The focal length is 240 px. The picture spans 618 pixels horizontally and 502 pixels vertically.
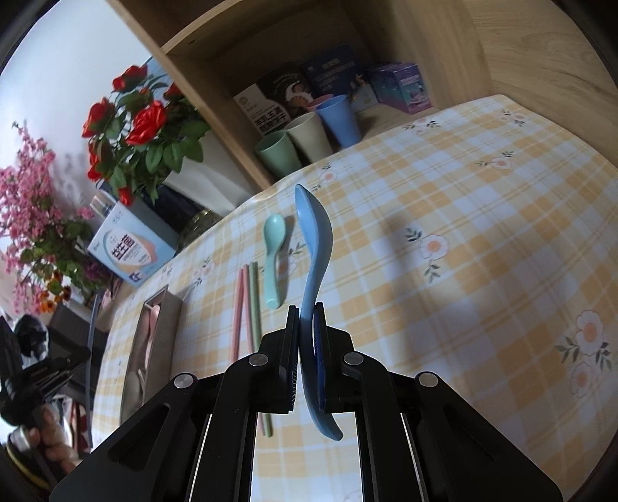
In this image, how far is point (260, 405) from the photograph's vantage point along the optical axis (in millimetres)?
64

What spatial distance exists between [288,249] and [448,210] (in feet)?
0.667

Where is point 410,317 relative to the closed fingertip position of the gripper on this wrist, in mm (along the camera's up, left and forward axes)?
(-13, -85, 48)

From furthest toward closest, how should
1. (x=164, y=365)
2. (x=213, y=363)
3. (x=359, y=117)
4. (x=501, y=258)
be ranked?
(x=359, y=117) > (x=164, y=365) > (x=213, y=363) > (x=501, y=258)

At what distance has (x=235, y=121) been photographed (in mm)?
406

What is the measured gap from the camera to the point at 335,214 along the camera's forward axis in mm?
310

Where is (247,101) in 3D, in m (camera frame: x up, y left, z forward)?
(0.373, 0.139, 0.477)

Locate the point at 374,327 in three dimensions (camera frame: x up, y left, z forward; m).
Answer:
(-0.060, -0.059, 0.189)

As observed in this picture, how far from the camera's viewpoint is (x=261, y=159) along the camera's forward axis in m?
0.422

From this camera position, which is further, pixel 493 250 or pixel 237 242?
pixel 237 242

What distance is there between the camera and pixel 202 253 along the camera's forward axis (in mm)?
455

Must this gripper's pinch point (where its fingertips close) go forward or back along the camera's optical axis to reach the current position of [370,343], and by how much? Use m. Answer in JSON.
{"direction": "forward", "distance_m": 0.053}

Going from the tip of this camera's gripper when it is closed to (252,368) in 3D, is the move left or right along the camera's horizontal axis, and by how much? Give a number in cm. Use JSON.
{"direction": "left", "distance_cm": 1.9}

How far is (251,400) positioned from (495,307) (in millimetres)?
182

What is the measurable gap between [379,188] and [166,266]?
52.4 cm

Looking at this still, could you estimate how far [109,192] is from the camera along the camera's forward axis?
551mm

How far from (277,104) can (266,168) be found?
0.672 ft

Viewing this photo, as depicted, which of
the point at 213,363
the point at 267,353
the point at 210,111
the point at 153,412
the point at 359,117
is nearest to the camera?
the point at 153,412

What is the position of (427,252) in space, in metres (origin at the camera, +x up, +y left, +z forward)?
(0.004, -0.116, 0.204)

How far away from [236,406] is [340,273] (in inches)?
7.86

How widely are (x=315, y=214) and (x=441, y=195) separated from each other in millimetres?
187

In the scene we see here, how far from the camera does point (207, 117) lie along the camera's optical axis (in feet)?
1.038

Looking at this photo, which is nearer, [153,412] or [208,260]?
[153,412]

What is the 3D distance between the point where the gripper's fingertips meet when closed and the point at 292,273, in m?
0.154

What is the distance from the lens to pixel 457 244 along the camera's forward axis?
191 mm

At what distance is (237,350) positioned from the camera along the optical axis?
0.815 feet

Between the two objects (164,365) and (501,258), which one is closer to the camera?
(501,258)
